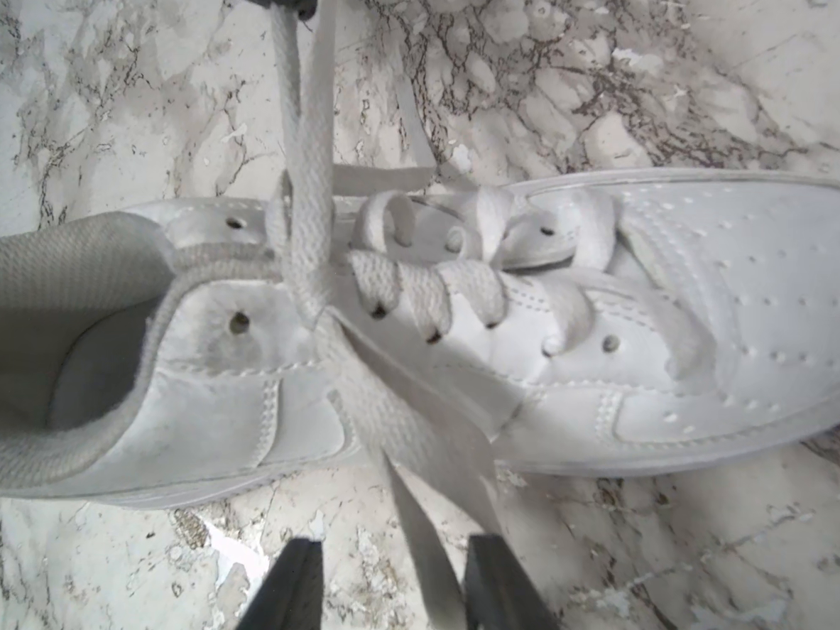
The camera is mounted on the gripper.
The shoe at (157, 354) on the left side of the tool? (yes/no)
Yes.
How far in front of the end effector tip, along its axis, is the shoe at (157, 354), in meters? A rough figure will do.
About 0.02 m.
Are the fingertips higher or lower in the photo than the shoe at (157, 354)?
Lower.
